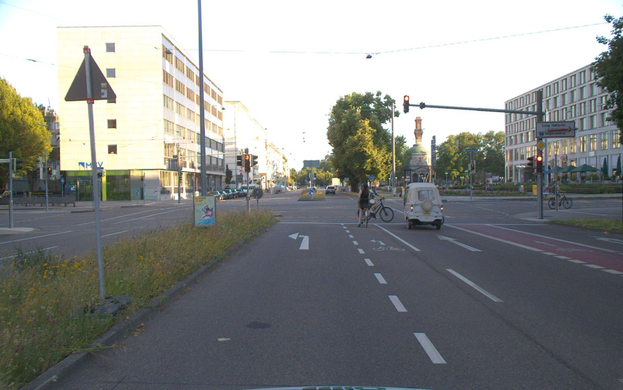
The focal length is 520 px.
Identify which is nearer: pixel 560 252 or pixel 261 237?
pixel 560 252

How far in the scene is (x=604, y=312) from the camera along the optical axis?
672 cm

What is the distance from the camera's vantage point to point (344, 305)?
6914 mm

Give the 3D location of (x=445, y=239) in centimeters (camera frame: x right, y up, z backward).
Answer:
(395, -139, -1611)

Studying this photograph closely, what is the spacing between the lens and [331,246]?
13896 millimetres

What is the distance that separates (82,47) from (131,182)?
70.1 m

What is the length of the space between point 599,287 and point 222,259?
6809 mm

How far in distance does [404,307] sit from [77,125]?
73949 millimetres

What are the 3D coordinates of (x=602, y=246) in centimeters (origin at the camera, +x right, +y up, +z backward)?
(767, -141, -1408)

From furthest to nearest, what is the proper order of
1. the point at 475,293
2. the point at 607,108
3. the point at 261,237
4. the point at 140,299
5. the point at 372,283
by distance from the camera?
1. the point at 607,108
2. the point at 261,237
3. the point at 372,283
4. the point at 475,293
5. the point at 140,299

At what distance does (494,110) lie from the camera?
27.2 meters

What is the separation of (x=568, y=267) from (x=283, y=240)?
760 centimetres

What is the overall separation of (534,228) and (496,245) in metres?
7.10

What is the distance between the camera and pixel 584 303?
7.24m

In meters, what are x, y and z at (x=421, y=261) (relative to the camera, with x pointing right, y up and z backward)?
(2.22, -1.41, -11.17)

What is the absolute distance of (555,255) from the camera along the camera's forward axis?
12113mm

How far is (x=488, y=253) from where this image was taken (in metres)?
12.6

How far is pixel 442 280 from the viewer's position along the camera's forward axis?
29.2 ft

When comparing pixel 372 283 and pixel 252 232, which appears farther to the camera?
pixel 252 232

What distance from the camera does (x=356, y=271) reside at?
32.0 ft

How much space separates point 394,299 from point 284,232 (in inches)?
429

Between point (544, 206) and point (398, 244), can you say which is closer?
point (398, 244)

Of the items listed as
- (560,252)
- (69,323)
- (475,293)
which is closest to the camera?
(69,323)
